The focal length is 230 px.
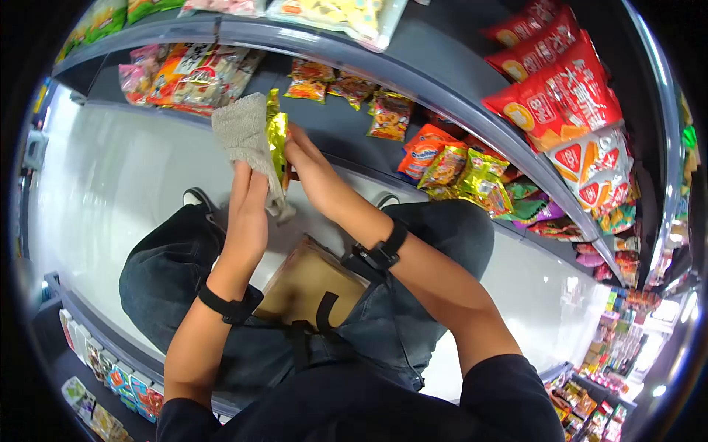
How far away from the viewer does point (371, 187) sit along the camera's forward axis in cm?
84.2

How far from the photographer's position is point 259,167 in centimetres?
20.4

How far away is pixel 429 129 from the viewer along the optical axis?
0.54 m

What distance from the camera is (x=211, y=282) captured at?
22.0cm

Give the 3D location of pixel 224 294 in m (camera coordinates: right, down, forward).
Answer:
(-0.161, 0.087, 0.223)

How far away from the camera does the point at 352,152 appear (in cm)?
67.6

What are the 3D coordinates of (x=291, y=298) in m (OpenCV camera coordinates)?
(-0.160, 0.180, 0.488)

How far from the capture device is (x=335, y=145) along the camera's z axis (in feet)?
2.18

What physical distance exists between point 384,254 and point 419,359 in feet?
0.92

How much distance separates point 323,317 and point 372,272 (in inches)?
10.11

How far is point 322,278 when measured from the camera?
50.1 cm

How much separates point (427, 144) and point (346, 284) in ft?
1.33

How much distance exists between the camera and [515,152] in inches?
13.07

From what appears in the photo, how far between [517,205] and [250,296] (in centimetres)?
82.1

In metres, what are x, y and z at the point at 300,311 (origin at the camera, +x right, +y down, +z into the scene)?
(-0.142, 0.213, 0.493)

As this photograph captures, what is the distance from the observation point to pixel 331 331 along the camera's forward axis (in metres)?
0.46
